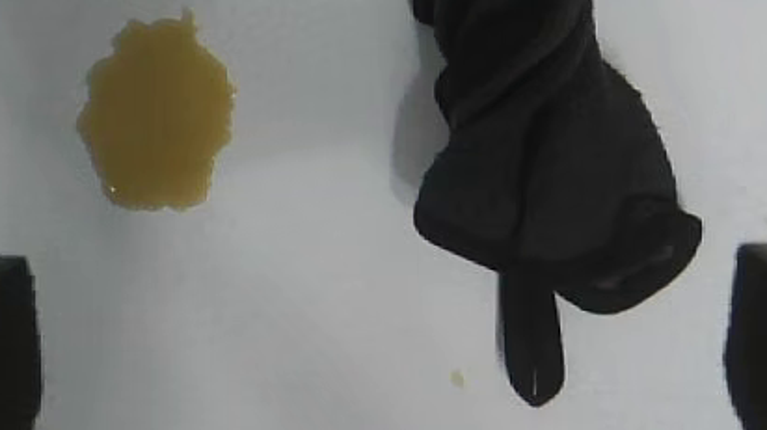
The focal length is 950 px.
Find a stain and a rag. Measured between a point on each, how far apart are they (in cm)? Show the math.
Stain: pixel (157, 114), depth ~ 29.0 cm
Rag: pixel (527, 79), depth ~ 23.6 cm
Gap in the image plane ~ 10.4 cm
Depth gap = 29.0 - 23.6 = 5.4 cm
Straight-line distance = sqrt(gap in the image plane**2 + depth gap**2) = sqrt(10.4**2 + 5.4**2) = 11.7 cm
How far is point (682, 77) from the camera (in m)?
0.26
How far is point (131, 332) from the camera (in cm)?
29.5
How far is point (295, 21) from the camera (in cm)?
28.0
